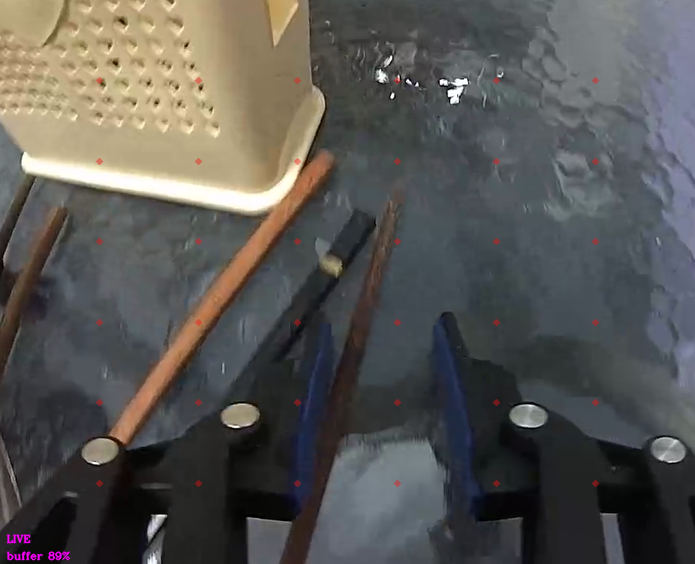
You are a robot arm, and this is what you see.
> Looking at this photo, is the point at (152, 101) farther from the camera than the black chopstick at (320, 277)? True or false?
false
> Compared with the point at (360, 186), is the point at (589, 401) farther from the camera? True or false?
false
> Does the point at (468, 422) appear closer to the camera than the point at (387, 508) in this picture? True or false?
true
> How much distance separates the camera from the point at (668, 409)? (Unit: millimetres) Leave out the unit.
118
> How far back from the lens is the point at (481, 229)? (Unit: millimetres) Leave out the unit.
151
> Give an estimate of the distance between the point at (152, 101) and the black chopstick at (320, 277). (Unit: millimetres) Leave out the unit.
71
